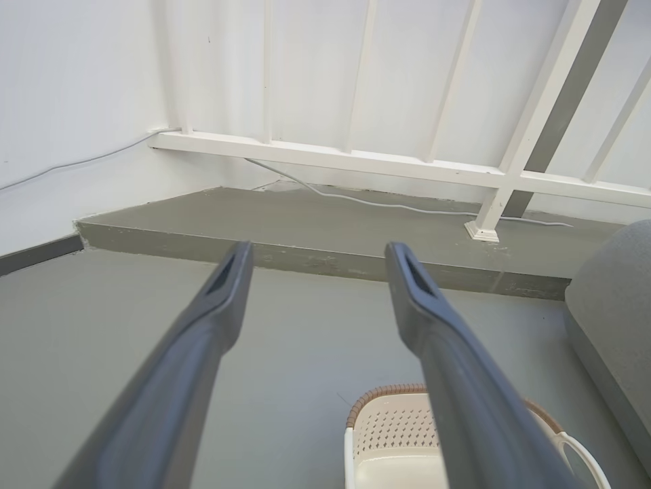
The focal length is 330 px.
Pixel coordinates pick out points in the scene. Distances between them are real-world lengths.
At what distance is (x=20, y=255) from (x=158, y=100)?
18.26 inches

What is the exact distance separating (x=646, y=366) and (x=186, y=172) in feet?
3.270

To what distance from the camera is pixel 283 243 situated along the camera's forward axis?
2.531 ft

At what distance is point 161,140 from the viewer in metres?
0.740

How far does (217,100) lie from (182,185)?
24.5cm

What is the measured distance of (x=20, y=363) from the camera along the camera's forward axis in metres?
0.528

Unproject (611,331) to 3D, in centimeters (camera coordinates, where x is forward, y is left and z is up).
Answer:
(56.4, -47.9, -14.5)

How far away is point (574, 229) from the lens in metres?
1.002

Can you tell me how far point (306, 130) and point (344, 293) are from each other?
1.691 feet

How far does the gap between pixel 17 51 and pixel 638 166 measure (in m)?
1.558

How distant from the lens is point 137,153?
0.738 m

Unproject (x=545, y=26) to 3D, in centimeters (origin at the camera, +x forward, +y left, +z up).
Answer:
(81.7, -55.7, 55.2)

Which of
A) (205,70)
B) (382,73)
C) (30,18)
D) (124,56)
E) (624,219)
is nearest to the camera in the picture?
(30,18)

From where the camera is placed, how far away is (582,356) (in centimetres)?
64.2

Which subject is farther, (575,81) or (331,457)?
(575,81)

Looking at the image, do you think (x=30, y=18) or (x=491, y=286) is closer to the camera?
(x=30, y=18)

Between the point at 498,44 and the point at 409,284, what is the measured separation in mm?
1011

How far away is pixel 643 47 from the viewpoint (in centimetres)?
80.4

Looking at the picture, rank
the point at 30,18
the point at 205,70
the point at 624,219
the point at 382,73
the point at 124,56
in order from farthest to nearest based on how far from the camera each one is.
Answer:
the point at 624,219 → the point at 382,73 → the point at 205,70 → the point at 124,56 → the point at 30,18

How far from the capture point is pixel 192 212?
82.4 cm

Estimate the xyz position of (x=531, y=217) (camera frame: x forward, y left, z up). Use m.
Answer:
(1.030, -0.629, 0.083)

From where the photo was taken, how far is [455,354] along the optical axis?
74 millimetres

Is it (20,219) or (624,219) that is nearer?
(20,219)
